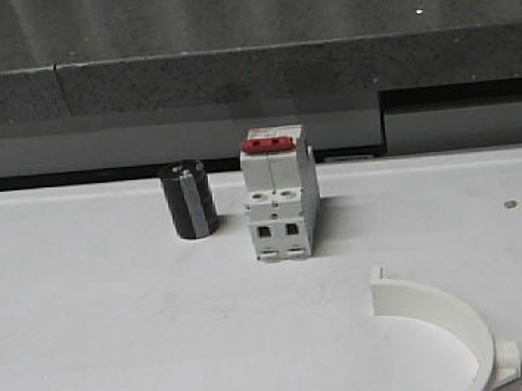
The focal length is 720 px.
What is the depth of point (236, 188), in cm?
54.9
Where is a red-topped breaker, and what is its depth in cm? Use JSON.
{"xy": [280, 194], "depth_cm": 44.3}
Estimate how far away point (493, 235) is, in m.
0.454
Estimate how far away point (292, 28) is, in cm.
53.6
